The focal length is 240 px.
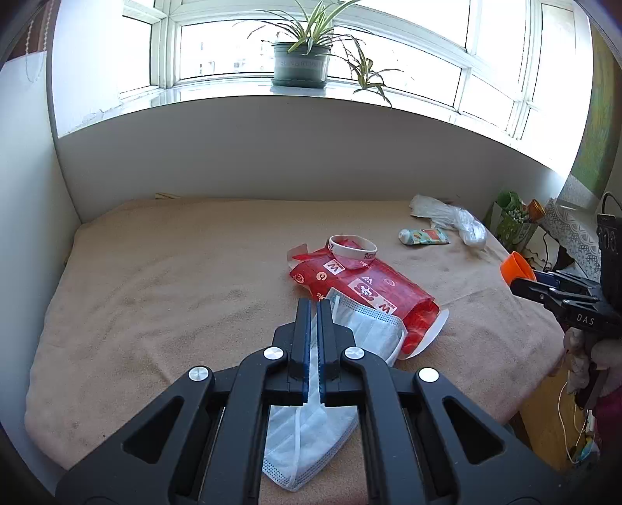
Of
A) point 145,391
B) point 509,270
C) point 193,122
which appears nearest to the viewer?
point 145,391

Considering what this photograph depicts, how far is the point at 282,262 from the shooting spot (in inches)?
11.99

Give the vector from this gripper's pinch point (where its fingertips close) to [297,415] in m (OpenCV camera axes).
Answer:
(-0.013, 0.114, 0.044)

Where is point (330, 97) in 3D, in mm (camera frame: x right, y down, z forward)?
(31, -249, 344)

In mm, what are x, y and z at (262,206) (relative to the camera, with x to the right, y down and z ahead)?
(-83, -68, 400)

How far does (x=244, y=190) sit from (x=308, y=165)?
12.3 cm

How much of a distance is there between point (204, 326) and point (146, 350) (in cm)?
7.4

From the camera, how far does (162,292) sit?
0.813 feet

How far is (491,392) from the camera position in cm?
18.0

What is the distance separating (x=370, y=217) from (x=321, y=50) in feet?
1.440

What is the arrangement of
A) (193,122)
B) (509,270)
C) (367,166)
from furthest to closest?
(367,166) > (193,122) > (509,270)

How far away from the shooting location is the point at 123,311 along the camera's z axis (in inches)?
8.52

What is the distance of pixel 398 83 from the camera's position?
1.026m

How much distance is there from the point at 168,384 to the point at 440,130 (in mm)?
602

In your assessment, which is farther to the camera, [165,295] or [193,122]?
[193,122]

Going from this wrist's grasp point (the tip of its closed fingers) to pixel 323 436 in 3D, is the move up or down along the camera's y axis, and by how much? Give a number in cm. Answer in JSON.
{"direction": "down", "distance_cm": 12.9}

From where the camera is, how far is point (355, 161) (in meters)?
0.413

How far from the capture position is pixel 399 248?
351mm

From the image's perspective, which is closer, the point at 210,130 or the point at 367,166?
the point at 210,130

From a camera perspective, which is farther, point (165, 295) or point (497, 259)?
point (497, 259)

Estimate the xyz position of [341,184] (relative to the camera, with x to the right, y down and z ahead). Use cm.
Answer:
(5.6, -11.6, 43.6)

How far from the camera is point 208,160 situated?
0.366m

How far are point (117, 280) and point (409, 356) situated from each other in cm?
37.0

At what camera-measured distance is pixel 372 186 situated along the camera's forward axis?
449mm

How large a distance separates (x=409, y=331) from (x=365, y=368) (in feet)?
0.580

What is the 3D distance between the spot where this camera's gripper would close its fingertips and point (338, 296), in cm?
11.2

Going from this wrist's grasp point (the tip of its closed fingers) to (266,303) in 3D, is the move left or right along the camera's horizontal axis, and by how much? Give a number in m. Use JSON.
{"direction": "left", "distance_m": 0.050}
